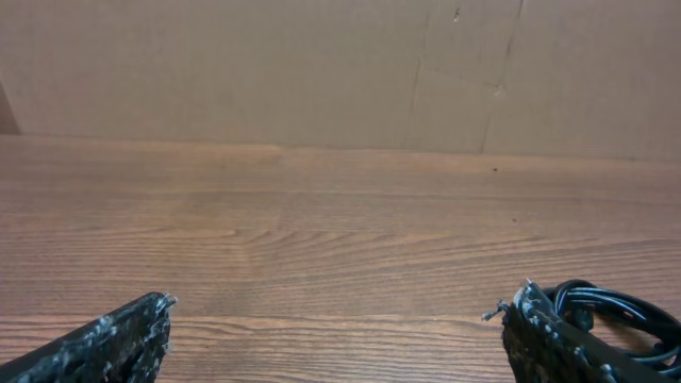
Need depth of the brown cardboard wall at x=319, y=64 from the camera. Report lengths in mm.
Maybe 556 millimeters.
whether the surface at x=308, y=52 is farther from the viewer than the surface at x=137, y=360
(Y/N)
Y.
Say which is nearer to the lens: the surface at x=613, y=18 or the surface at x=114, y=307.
The surface at x=114, y=307 is in front.
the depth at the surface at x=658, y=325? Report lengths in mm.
I'd estimate 280 millimeters.
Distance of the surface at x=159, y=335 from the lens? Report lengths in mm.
Its depth is about 90 millimeters.
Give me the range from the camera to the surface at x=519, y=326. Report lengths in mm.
Estimated at 88 millimeters.
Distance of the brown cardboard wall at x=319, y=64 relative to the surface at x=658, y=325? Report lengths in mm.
roughly 511 millimeters
